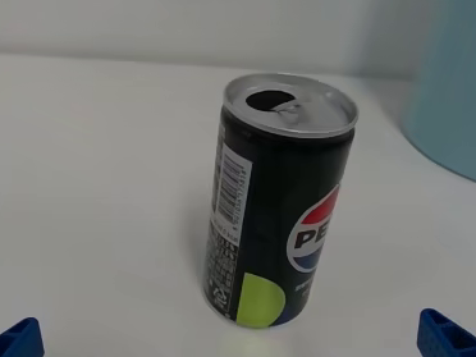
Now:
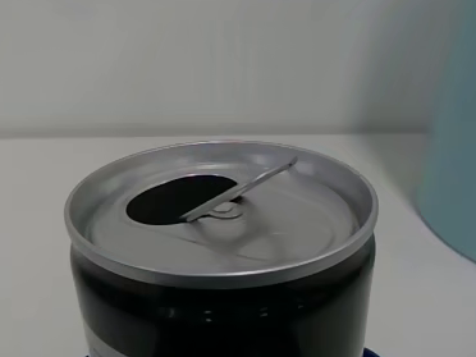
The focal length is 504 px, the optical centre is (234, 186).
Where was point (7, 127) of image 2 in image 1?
[60, 45]
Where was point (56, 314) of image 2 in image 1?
[121, 170]
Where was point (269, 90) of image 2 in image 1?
[286, 31]
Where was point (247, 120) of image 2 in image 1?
[265, 57]
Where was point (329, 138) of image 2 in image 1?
[333, 78]
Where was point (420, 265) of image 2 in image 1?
[402, 164]
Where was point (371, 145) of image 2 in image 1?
[368, 85]
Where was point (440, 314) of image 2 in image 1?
[415, 193]
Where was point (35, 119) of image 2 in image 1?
[85, 40]
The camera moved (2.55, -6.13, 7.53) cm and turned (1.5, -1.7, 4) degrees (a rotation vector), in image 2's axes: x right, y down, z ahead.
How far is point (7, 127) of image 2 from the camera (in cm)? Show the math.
Match in image 1: (60, 45)
Lens distortion: small
Without the rotation = (60, 45) rotated by (-1.5, 1.7, -4) degrees = (69, 72)
Disparity in x = 69 - 7 = 62 px
Pixels from centre = 69 - 234 = -165 px
Depth = (focal length * move right - pixels from centre * move ahead) / disparity = (504 * 2.55 - (-165) * 7.53) / 62 = (1285.2 - (-1242.45)) / 62 = 2527.65 / 62 = 40.8 cm
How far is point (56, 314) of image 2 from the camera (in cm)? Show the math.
Match in image 1: (121, 170)
Lens distortion: small
Without the rotation = (121, 170) rotated by (-1.5, 1.7, -4) degrees = (136, 191)
Disparity in y = 191 - 314 = -123 px
Pixels from centre = 191 - 186 = 5 px
Depth = (focal length * move down - pixels from centre * move ahead) / disparity = (504 * (-6.13) - 5 * 7.53) / (-123) = (-3089.52 - 37.65) / (-123) = -3127.17 / (-123) = 25.4 cm
